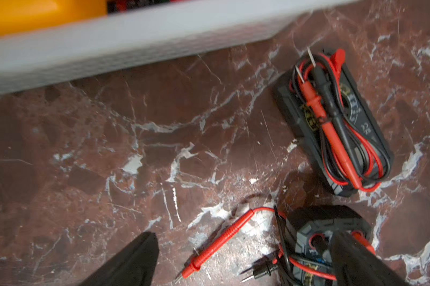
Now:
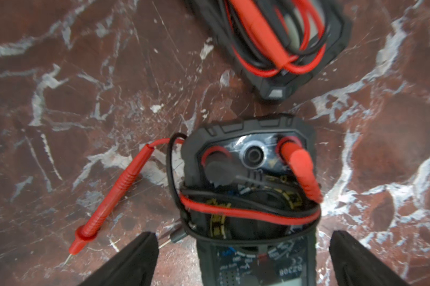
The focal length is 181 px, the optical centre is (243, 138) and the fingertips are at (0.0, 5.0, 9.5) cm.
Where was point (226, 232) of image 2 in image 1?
[311, 283]
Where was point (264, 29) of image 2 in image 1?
[350, 166]
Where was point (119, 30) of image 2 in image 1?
[237, 126]
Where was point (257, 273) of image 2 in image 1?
out of view
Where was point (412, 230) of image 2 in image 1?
out of view
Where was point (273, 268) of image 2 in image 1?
out of view
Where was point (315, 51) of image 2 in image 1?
[375, 180]
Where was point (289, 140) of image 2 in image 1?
[357, 232]
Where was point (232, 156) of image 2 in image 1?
[325, 238]
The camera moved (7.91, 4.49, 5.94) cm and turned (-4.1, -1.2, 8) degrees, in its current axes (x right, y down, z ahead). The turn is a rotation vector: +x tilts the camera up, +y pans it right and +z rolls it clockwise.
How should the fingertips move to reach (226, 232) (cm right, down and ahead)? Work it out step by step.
In image 1: (311, 283)
Lens distortion: small
With the camera's turn undone = (311, 283) rotated by (4.1, 1.2, -8) degrees = (330, 254)
Shift in x = 330 - 226 = 104 px
Pixels from centre = 330 - 243 = 87 px
Depth = (focal length · move right - pixels from centre · move ahead) / shift = (181 · 7.91 - 87 · 5.94) / 104 = (1431.71 - 516.78) / 104 = 914.93 / 104 = 8.8 cm
Right of the camera ≈ -0.8 cm
Down from the camera ≈ 4.3 cm
From the fingertips = (right, down, depth) - fingertips = (-0.8, 4.3, 8.8) - (0.0, 5.0, 9.5) = (-0.8, -0.7, -0.7) cm
Is that point where the fingertips would close? maybe
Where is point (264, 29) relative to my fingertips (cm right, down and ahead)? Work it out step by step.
In image 1: (350, 166)
Lens distortion: small, but non-square pixels can throw off triangulation
Depth by eye ≈ 8.3 cm
Right of the camera ≈ 1.0 cm
Down from the camera ≈ -4.7 cm
From the fingertips = (right, down, depth) - fingertips = (1.0, -4.7, 8.3) - (0.0, 5.0, 9.5) = (1.0, -9.7, -1.2) cm
Is that point where the fingertips would close? no
